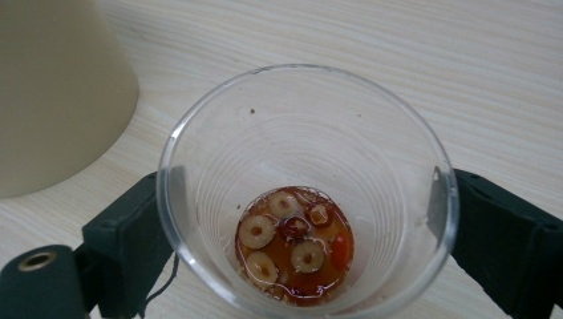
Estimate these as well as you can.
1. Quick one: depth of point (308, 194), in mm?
136 millimetres
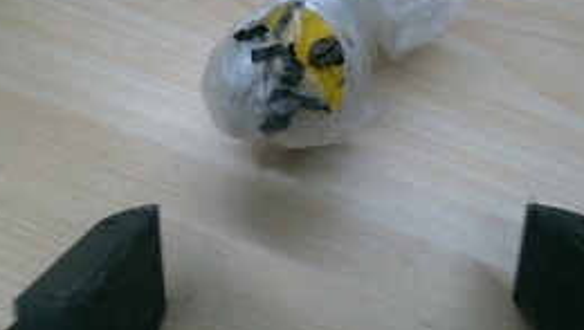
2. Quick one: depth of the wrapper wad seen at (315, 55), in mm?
90 millimetres
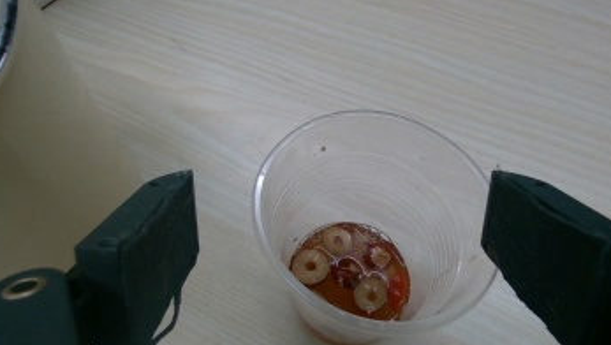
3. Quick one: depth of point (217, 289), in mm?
189 millimetres
